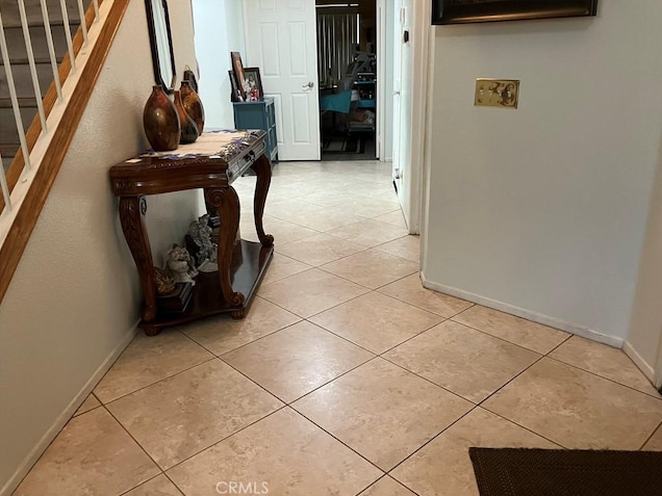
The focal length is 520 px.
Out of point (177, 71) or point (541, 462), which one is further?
point (177, 71)

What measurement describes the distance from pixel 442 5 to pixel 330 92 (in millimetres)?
6876

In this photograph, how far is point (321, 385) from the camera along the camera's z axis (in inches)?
79.9

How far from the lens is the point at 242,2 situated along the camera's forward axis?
6027 mm

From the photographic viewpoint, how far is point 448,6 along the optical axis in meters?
2.33

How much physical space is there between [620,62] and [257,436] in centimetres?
191

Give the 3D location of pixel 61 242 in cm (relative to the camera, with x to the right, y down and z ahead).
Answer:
(-96, -2, 185)

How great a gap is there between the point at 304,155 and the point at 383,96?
1.22 metres

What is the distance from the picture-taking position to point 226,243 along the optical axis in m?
2.43

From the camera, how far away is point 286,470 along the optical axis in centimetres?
161

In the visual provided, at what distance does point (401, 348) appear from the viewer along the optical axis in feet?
7.44

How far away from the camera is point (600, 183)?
2113 mm

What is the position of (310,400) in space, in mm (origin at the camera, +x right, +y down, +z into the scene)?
(-76, 572, 1937)

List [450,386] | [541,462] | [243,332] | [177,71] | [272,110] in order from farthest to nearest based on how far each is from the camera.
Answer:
[272,110] → [177,71] → [243,332] → [450,386] → [541,462]

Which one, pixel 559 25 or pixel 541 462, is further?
pixel 559 25

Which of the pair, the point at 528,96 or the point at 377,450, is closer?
the point at 377,450

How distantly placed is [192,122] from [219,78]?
3.56 m

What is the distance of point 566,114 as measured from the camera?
2.13m

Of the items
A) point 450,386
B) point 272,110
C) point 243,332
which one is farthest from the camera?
point 272,110

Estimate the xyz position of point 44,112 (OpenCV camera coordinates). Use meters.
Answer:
(-1.02, -0.48, 1.85)

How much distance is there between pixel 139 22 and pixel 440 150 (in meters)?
1.62

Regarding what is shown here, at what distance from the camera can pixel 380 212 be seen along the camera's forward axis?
14.1 ft

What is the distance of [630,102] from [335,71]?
8.62 m
